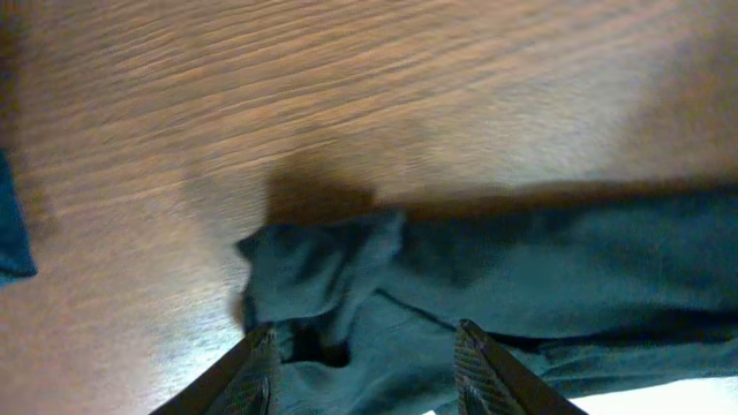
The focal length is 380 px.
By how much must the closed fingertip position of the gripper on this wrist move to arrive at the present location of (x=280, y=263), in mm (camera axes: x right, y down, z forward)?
(-34, -12, 50)

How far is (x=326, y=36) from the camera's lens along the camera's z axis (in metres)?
0.151

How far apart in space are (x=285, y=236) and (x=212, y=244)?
56 millimetres

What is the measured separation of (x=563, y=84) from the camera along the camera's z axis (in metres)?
0.160

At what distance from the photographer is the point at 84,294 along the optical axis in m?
0.189

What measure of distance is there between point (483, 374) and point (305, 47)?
0.444 ft

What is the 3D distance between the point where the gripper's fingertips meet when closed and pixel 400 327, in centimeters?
7.8

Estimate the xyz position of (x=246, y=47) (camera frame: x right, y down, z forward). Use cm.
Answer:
(-5.1, -6.5, 15.2)

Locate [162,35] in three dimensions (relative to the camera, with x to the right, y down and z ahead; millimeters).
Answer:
(-84, -70, 149)

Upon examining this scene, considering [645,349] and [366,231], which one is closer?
[366,231]

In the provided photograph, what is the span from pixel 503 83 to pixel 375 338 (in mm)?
126

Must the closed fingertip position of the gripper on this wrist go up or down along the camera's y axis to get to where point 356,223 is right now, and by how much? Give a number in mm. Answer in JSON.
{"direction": "up", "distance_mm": 28}

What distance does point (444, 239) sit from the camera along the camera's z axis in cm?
16.2

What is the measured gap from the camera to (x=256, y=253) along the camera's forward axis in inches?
5.73

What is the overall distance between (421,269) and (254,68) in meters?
0.108

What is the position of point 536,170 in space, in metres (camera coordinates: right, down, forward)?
(0.077, -0.018, 0.173)

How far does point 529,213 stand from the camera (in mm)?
172

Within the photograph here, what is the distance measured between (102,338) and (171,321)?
0.133 feet

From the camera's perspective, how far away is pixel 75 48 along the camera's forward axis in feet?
0.490

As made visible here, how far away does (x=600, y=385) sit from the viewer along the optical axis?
0.655ft

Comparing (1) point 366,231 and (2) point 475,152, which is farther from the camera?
(2) point 475,152

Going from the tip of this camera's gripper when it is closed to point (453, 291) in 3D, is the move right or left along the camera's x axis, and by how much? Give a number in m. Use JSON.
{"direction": "right", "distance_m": 0.036}

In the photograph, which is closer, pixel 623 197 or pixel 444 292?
pixel 444 292

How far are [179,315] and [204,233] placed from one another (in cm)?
5.1

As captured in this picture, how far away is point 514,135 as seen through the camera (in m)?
0.167
